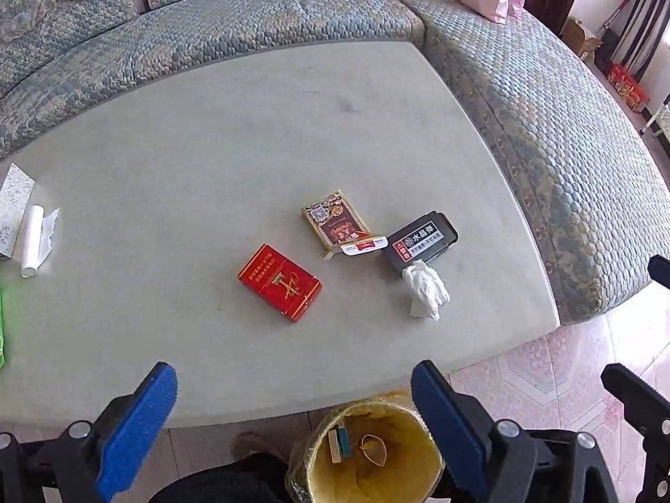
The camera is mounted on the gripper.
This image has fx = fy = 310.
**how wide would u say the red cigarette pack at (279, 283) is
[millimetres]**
57 mm.

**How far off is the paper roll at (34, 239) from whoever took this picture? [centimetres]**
42.6 cm.

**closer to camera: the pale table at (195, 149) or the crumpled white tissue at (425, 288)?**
The crumpled white tissue.

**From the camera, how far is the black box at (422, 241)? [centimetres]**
37.2 cm.

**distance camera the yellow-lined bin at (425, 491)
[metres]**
0.441 m.

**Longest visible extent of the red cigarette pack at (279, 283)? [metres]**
0.092 m.

